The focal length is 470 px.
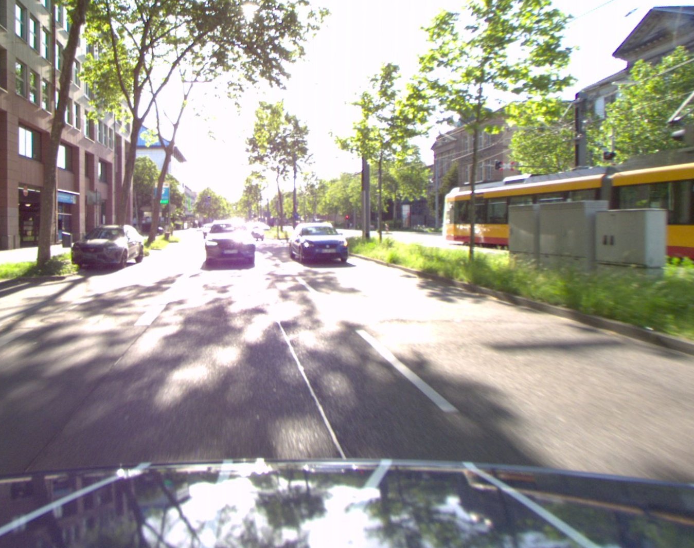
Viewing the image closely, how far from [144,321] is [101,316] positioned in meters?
1.04

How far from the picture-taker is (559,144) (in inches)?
1895

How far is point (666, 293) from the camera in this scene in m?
8.25

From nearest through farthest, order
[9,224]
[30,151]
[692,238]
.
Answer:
[692,238] < [9,224] < [30,151]

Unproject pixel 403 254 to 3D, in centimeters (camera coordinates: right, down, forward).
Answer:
(150, -67, 1568)

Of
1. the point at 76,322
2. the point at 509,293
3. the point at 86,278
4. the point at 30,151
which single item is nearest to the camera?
the point at 76,322

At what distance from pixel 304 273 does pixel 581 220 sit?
20.3 feet

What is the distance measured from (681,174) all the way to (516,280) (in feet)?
31.8

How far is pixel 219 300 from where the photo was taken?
8.52 metres

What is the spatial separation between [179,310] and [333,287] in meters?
3.29

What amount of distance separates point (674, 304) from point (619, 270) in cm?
344

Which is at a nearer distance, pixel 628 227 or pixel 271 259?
pixel 628 227

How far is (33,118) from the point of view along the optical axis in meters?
22.8

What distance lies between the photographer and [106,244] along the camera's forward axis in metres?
14.5

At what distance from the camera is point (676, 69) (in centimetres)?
3515

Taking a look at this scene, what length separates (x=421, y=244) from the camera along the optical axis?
58.9 feet

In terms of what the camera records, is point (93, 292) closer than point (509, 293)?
No

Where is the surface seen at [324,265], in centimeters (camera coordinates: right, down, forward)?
(-84, -27, 1454)

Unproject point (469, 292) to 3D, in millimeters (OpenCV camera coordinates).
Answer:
(2108, 300, 9818)

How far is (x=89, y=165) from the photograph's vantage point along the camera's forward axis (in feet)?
113

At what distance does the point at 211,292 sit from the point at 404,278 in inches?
178

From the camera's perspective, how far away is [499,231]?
81.4 feet

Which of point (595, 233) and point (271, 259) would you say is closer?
point (595, 233)
